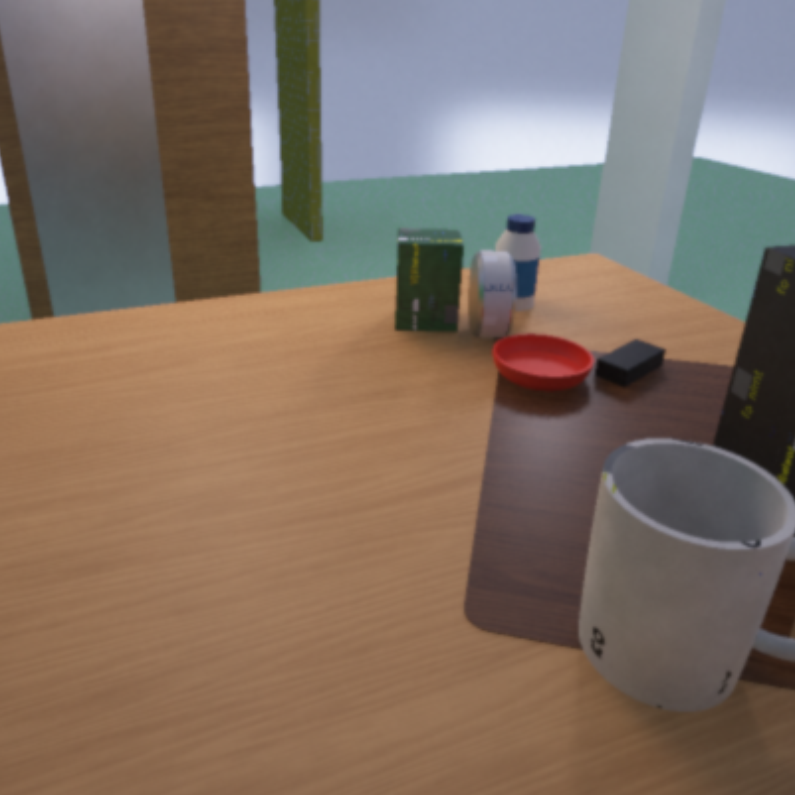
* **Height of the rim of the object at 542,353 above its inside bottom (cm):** 1.5
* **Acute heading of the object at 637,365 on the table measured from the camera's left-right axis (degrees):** 44
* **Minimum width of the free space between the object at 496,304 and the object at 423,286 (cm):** 1.1
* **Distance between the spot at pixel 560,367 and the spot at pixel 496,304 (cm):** 8.2
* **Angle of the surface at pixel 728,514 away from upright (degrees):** 1
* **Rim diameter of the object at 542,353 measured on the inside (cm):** 8.3
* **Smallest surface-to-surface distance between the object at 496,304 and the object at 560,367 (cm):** 1.0
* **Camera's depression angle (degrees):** 29
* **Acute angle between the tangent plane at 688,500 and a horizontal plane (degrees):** 89
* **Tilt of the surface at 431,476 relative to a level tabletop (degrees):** 0
